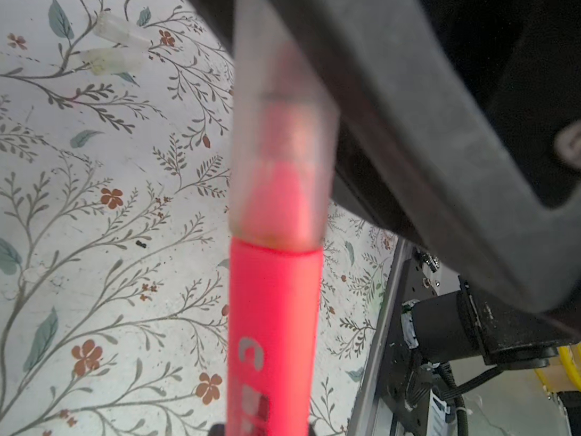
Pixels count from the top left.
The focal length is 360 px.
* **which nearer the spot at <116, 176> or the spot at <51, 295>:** The spot at <51, 295>
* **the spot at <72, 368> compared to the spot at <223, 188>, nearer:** The spot at <72, 368>
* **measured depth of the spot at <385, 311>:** 40.0 cm
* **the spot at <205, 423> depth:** 20.1 cm
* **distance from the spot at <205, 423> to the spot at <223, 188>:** 16.0 cm
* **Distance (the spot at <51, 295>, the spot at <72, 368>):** 3.5 cm
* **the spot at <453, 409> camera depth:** 42.2 cm
